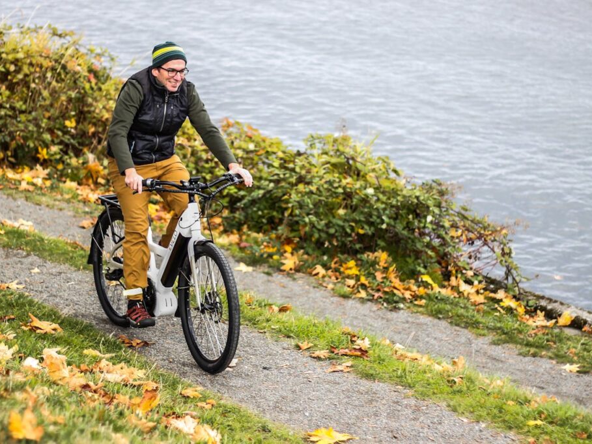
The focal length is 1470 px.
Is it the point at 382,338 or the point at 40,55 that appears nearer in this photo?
the point at 382,338

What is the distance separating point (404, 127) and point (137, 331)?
29.5 metres

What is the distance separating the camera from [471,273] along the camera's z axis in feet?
65.6

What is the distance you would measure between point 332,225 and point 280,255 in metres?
0.86

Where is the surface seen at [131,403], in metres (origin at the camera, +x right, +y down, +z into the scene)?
(-0.92, 1.02, 8.27)

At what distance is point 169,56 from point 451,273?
10.4 meters

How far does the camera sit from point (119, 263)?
40.2 ft

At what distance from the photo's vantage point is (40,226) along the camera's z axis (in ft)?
59.3

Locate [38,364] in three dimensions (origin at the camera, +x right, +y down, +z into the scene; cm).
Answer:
(-158, 87, 901)

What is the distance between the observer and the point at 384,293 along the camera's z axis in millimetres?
17773

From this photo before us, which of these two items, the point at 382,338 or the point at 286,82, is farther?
the point at 286,82

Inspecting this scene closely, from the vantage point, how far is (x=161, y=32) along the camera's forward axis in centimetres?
5681

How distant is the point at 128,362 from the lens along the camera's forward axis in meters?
10.7

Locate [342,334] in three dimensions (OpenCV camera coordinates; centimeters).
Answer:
(41, 100, 1311)

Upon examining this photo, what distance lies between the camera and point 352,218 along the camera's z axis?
64.6ft

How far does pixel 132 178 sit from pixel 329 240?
9.89 meters

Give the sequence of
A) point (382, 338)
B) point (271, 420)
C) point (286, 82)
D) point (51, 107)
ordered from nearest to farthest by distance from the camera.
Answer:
point (271, 420) → point (382, 338) → point (51, 107) → point (286, 82)

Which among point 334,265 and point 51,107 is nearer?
point 334,265

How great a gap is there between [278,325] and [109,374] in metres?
3.90

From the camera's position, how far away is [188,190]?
406 inches

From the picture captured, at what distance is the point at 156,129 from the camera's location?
35.8 ft

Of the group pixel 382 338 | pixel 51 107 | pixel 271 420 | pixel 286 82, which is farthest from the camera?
pixel 286 82

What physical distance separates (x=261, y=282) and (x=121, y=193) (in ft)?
21.7
